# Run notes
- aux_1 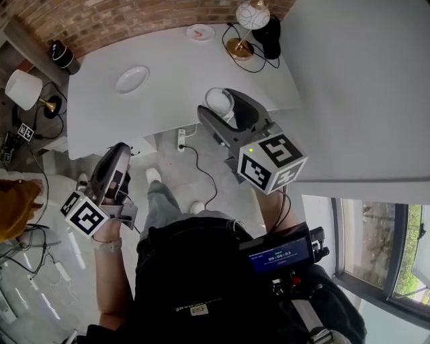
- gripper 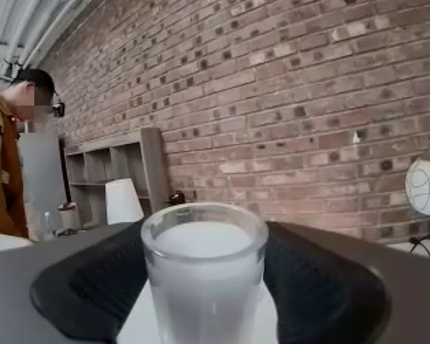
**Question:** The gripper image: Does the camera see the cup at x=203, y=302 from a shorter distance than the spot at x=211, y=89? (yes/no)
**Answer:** yes

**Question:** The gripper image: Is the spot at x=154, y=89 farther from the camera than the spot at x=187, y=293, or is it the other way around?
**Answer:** I'd go with the spot at x=154, y=89.

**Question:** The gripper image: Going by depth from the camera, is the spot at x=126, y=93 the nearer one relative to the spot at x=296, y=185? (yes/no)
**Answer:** no

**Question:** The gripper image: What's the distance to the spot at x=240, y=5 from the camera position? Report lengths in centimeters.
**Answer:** 67.9 centimeters.

